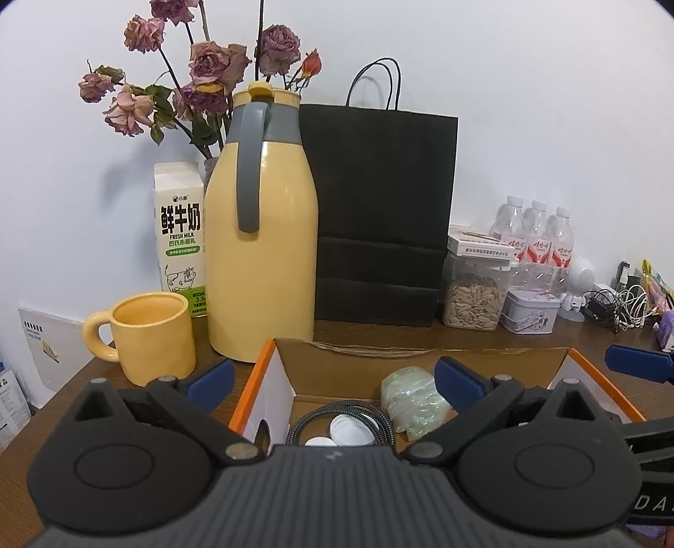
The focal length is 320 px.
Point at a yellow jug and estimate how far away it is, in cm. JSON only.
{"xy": [262, 252], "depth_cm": 31.6}
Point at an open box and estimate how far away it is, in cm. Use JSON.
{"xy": [581, 360], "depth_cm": 25.3}
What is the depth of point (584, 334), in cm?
46.8
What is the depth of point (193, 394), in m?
0.102
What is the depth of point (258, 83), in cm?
25.8
